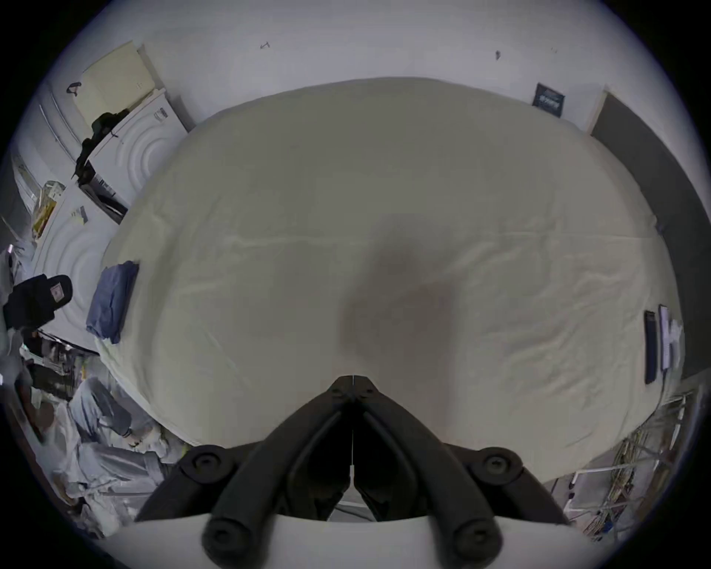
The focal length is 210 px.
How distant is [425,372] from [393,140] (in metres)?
0.37

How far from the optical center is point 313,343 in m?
0.21

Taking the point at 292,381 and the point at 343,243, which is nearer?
the point at 292,381

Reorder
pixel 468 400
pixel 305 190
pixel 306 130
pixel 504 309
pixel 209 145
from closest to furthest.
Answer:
pixel 468 400 < pixel 504 309 < pixel 305 190 < pixel 306 130 < pixel 209 145

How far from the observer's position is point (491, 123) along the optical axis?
1.120 feet

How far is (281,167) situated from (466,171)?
0.32 meters

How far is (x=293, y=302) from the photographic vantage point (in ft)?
0.74

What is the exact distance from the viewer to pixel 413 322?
0.20 m

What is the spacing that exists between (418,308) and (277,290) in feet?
0.52

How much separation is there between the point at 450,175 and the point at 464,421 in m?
0.32

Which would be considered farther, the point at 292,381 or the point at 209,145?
the point at 209,145

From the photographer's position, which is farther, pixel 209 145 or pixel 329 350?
pixel 209 145

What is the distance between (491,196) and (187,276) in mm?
477

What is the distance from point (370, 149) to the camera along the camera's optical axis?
1.033 feet

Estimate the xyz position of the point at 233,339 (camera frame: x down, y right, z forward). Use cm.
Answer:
(6.4, -14.3, 21.6)

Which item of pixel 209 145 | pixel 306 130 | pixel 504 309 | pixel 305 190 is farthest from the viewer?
pixel 209 145

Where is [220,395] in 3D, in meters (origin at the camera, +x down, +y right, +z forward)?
(0.131, -0.161, 0.194)

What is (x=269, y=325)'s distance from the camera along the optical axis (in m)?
0.22

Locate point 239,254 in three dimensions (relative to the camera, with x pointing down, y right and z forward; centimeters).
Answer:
(-4.2, -16.1, 26.0)

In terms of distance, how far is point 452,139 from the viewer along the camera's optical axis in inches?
12.29

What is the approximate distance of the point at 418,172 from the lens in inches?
10.94

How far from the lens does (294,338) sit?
0.691 ft

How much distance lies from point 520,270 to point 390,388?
0.21 m
